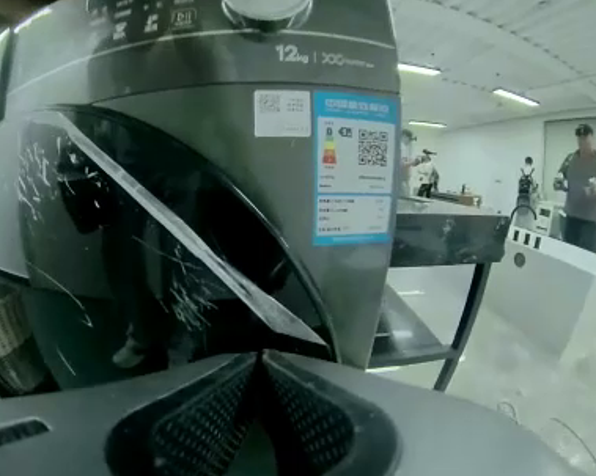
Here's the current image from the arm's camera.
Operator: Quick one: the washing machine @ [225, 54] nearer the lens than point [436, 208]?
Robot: yes
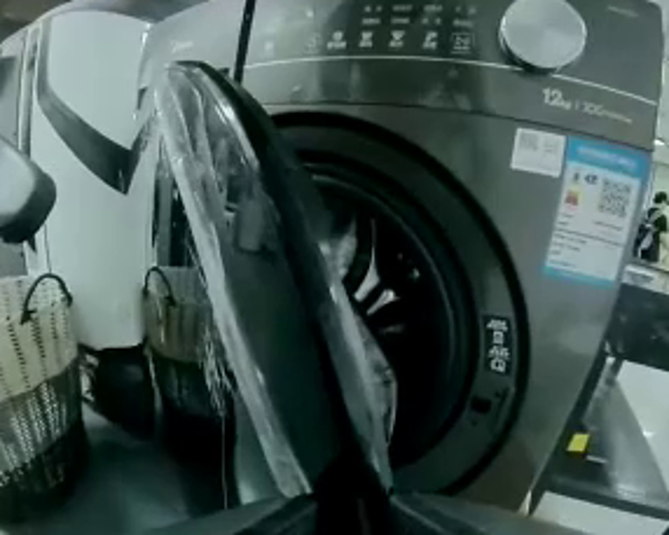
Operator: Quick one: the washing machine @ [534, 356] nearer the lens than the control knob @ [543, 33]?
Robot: no
